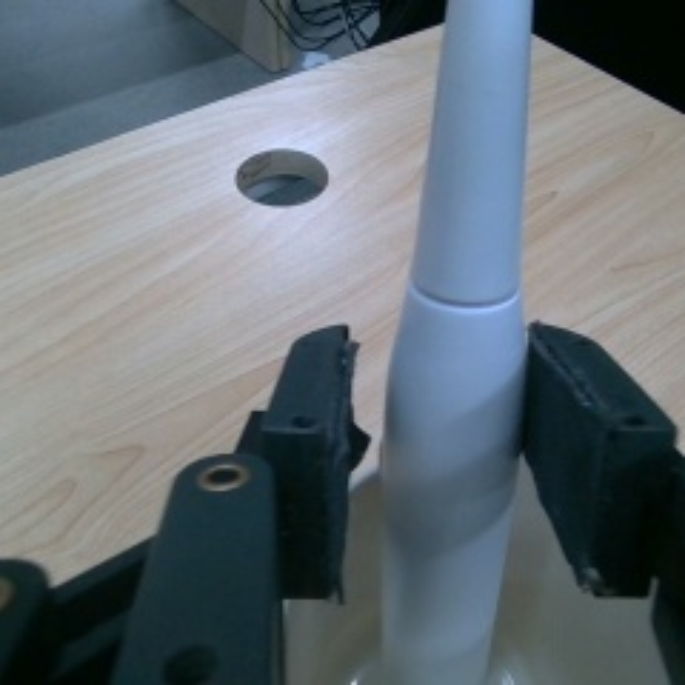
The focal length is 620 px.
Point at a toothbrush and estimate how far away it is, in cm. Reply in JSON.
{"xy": [455, 355], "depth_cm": 8.8}
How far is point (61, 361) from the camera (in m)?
0.250
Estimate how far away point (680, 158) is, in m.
0.371
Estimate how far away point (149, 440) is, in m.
0.230
